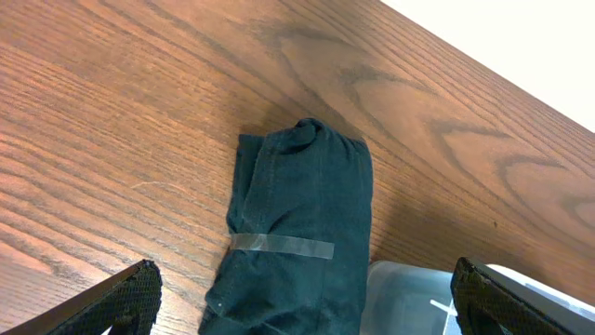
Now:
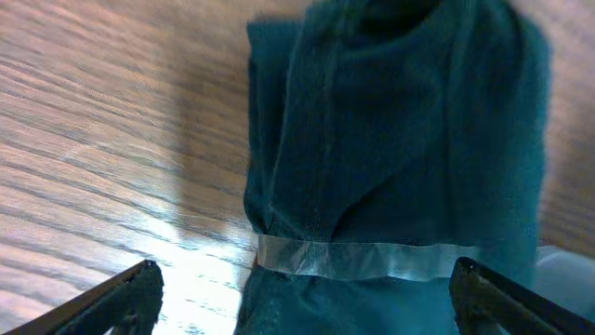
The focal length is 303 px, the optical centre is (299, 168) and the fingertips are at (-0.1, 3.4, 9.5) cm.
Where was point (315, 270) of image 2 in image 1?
[259, 247]
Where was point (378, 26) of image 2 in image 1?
[293, 147]
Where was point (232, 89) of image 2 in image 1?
[227, 163]
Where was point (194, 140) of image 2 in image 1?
[203, 185]
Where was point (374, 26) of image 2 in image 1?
[291, 147]
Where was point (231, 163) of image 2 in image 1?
[221, 199]
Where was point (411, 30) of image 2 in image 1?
[304, 149]
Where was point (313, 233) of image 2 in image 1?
[260, 229]
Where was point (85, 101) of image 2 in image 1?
[151, 160]
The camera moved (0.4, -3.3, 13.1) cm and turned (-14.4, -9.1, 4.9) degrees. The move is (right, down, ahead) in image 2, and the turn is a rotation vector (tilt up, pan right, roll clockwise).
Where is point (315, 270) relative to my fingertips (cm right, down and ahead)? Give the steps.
Match in image 1: (259, 247)
Lens distortion: small
Corrected for the turn = (259, 247) rotated by (14.4, 9.1, -4.9) degrees = (311, 170)
Parallax in y = 170 - 270 = -100 px
Pixels from centre = 170 - 168 = 2 px
Depth = (focal length * move down - pixels from centre * move ahead) / parallax = (303 * (-3.3) - 2 * 13.1) / (-100) = (-999.9 - 26.2) / (-100) = -1026.1 / (-100) = 10.3 cm
Right of the camera = (x - centre x) * depth / focal length = (315 - 299) * 10.3 / 303 = 0.5 cm
Down from the camera = (y - centre y) * depth / focal length = (270 - 168) * 10.3 / 303 = 3.5 cm
Offset = (right, down, depth) - fingertips = (0.5, 3.5, 10.3) - (-0.1, 3.4, 9.5) = (0.6, 0.1, 0.8) cm
If I closed now, would that point be between the fingertips? maybe
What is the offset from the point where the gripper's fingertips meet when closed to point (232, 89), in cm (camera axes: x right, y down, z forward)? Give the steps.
Match in image 1: (227, 163)
Lens distortion: small
Corrected for the turn = (227, 163) rotated by (14.4, 9.1, -4.9) degrees = (272, 90)
Parallax in x = 272 - 232 = 40 px
Pixels from centre = 272 - 299 = -27 px
Depth = (focal length * move right - pixels from centre * move ahead) / parallax = (303 * 0.4 - (-27) * 13.1) / 40 = (121.2 - (-353.7)) / 40 = 474.9 / 40 = 11.9 cm
Right of the camera = (x - centre x) * depth / focal length = (232 - 299) * 11.9 / 303 = -2.6 cm
Down from the camera = (y - centre y) * depth / focal length = (89 - 168) * 11.9 / 303 = -3.1 cm
Offset = (right, down, depth) - fingertips = (-2.6, -3.1, 11.9) - (-0.1, 3.4, 9.5) = (-2.5, -6.5, 2.4) cm
If I closed now, would that point be between the fingertips? no
